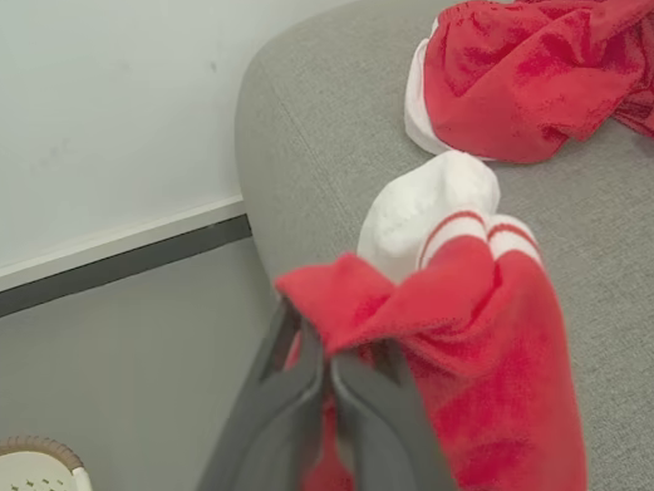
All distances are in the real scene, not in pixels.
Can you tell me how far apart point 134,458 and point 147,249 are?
286 millimetres

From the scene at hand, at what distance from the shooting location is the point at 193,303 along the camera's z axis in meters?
0.764

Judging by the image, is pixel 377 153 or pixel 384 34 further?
pixel 384 34

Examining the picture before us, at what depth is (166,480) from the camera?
1.961 ft

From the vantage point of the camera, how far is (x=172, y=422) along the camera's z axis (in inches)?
25.45

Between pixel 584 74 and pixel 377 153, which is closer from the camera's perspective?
pixel 584 74

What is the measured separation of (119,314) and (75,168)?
0.182 metres

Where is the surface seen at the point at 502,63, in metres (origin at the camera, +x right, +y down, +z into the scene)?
(0.095, -0.099, 0.334)

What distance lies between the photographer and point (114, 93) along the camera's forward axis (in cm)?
68.1

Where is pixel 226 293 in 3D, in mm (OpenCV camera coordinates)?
(-127, 60, 772)

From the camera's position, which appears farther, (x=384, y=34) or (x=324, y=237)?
(x=384, y=34)

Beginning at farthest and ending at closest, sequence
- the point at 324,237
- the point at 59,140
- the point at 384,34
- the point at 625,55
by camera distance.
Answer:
the point at 59,140, the point at 384,34, the point at 324,237, the point at 625,55

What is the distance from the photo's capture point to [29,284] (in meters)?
0.777

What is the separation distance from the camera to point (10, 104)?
25.69 inches

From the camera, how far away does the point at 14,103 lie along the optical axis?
65.3cm

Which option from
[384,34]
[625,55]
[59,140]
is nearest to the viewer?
[625,55]

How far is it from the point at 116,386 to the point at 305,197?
1.289 ft

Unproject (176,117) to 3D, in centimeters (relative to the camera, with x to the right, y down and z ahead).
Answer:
(-17.4, -14.7, 71.9)

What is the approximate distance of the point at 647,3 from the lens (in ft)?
0.993

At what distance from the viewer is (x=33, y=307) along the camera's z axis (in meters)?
0.784

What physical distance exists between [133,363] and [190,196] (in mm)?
219

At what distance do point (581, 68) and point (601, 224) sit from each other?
88 mm

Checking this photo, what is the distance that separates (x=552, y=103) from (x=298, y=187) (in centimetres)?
18.3
